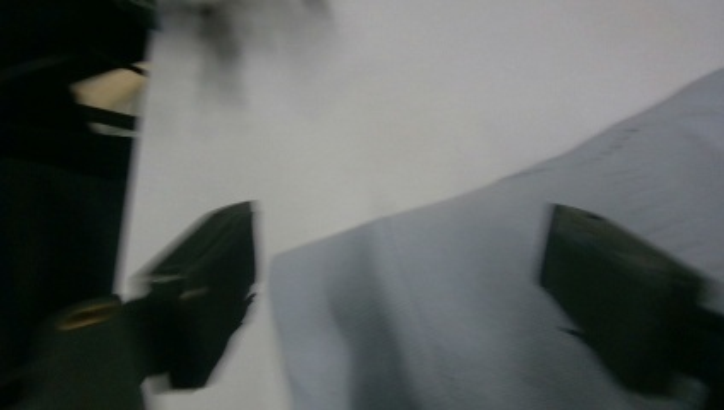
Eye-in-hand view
Is pixel column 366, row 123 nearer to the point the photo was taken from than pixel column 243, row 55? Answer yes or no.
=> yes
Measure the straight-line distance from pixel column 366, row 123 to pixel column 634, row 323.
=> 190 millimeters
What is the distance between the camera and pixel column 591, row 246?
=> 74 millimeters
What's the distance from my viewpoint to pixel column 443, row 134?
=> 216 millimeters
How far is pixel column 374, row 199 located from pixel column 443, row 134?
=> 57 millimeters
